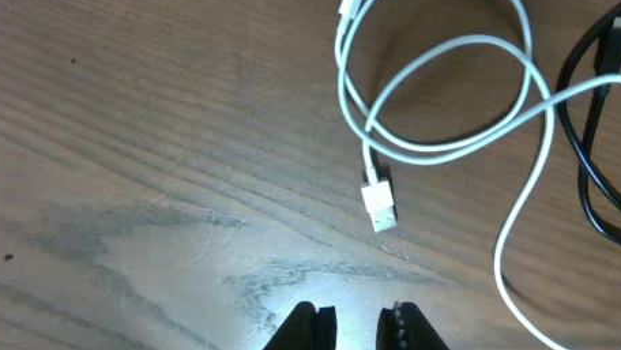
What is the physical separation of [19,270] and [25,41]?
114 millimetres

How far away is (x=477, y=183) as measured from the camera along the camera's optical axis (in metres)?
0.215

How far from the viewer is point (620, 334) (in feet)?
0.713

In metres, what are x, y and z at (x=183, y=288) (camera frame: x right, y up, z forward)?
(-0.064, -0.058, 0.234)

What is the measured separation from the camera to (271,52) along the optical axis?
0.217 meters

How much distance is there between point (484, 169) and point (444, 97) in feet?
0.136

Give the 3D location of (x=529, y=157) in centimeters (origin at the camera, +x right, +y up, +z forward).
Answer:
(11.0, 0.9, 21.1)

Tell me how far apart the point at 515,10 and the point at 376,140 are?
93 millimetres

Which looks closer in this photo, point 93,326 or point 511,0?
point 511,0

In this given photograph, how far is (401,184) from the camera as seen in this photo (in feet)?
0.717

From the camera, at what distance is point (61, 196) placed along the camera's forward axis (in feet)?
0.766

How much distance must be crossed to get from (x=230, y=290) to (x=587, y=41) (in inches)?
8.53

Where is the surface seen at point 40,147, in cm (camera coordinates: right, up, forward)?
(-13.2, 1.3, 23.1)

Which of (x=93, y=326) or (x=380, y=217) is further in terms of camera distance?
(x=93, y=326)

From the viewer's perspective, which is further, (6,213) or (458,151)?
(6,213)

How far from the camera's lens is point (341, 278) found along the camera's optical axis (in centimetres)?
22.6

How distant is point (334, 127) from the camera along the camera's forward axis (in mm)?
218

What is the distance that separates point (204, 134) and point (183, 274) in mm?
72

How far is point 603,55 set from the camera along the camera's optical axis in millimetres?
199

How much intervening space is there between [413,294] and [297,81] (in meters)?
0.123

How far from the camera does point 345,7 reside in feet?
0.689
